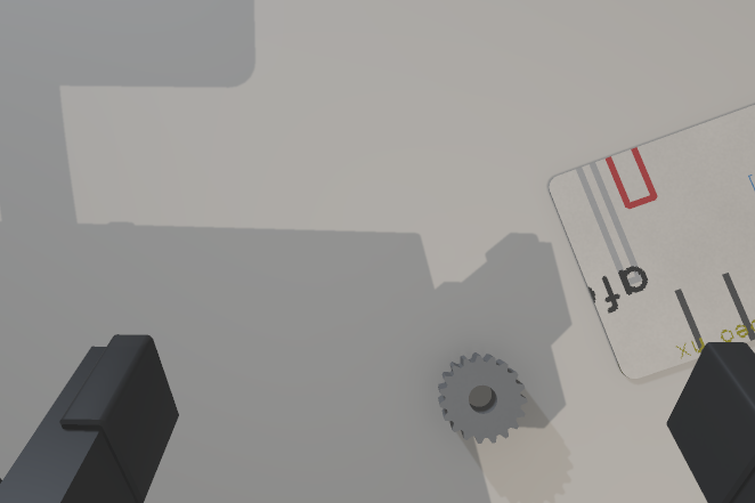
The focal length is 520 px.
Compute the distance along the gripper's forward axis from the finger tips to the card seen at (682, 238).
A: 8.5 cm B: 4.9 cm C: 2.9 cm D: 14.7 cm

B

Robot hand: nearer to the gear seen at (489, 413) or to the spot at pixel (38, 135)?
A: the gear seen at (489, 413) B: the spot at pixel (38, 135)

A

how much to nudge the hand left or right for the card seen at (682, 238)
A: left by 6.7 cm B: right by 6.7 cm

B

